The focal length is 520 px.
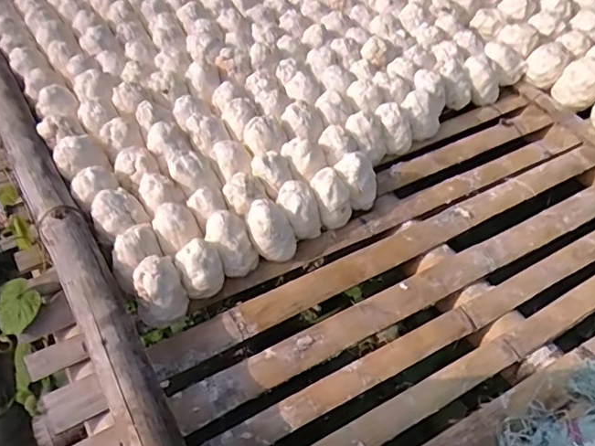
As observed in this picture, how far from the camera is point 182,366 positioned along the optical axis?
660 millimetres

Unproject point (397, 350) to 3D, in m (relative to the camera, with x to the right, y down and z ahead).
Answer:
(0.134, 0.172, 0.698)

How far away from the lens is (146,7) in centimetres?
101.4

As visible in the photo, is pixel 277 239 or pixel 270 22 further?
pixel 270 22

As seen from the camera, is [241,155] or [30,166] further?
[241,155]

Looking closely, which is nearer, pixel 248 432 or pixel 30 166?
pixel 248 432

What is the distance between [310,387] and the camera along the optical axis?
0.655m

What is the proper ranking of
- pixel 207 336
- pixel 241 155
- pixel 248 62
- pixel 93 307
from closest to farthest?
pixel 93 307, pixel 207 336, pixel 241 155, pixel 248 62

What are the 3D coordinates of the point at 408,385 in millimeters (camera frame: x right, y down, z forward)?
(143, 211, 673)

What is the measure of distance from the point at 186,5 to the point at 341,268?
0.641 meters

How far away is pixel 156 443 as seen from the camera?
0.517 metres

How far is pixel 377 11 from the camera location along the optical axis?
111.3 centimetres

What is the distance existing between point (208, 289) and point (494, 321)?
407 mm

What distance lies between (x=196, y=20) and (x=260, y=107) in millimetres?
292

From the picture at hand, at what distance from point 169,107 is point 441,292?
0.520 meters

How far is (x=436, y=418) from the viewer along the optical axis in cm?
64.9

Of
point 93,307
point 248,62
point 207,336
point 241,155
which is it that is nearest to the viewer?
point 93,307

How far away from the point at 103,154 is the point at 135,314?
0.257 m

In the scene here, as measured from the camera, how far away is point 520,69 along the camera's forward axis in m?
1.052

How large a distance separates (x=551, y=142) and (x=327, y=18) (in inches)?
19.68

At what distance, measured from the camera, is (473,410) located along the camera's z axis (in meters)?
0.669

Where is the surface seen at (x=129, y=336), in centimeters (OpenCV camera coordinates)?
(-19.2, 13.0, 58.5)

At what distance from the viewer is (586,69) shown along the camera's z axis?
38.88 inches
